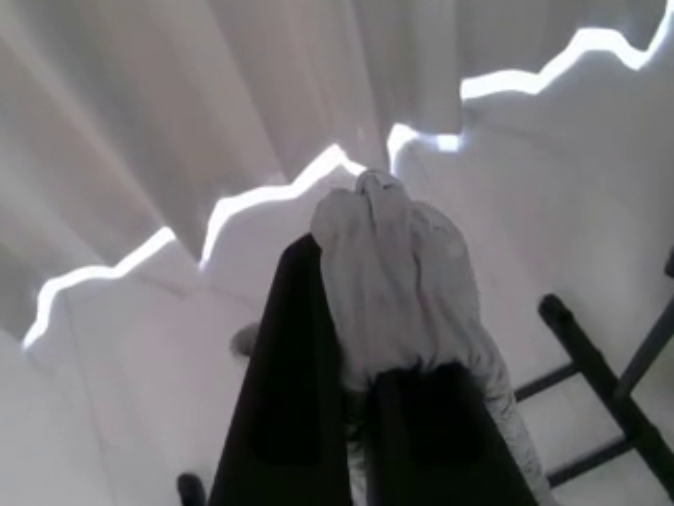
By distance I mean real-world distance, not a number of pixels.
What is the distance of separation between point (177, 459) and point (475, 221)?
0.73 m

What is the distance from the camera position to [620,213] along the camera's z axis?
1.30m

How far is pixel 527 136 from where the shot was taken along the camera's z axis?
1421 millimetres

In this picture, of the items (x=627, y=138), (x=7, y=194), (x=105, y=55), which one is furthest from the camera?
(x=627, y=138)

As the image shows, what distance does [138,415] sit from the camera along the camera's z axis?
4.173ft

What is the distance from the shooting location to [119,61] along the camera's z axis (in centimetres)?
102.5

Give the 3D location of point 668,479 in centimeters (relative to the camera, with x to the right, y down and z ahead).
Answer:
(50.4, 34.6, 104.9)

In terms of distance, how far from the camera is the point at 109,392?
51.45 inches

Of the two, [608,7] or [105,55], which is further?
[608,7]

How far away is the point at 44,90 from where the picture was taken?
1.01 m

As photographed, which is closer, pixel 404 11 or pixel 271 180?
pixel 404 11

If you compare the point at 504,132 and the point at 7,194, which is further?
the point at 504,132

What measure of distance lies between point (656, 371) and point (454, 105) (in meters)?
0.61

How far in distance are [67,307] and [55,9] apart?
710 mm

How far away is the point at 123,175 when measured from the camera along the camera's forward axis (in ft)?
3.94

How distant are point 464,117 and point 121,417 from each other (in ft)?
3.09

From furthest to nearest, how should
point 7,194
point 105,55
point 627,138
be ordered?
point 627,138, point 7,194, point 105,55

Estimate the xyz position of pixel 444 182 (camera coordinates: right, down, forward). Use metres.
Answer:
(0.219, -0.144, 1.403)

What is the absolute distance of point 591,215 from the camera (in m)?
1.31

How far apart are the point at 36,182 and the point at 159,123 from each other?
0.24 m

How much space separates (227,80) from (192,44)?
0.334 feet

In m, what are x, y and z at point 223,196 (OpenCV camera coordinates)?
(-0.239, -0.118, 1.418)

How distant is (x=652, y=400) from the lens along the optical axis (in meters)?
1.13
